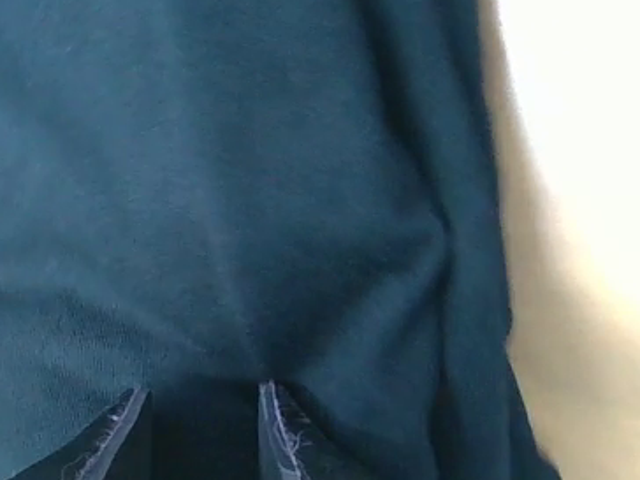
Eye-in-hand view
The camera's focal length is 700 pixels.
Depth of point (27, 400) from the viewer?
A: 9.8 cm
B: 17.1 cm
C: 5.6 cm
B: 17.1 cm
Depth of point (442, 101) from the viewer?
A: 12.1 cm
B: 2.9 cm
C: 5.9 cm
A: 12.1 cm
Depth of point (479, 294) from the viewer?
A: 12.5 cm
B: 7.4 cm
A: 12.5 cm
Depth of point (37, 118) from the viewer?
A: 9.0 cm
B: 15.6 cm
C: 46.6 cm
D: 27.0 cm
B: 15.6 cm
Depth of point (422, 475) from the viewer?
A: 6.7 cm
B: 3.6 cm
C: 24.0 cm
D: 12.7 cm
D: 12.7 cm
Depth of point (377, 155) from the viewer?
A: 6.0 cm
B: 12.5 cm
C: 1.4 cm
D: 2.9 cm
B: 12.5 cm
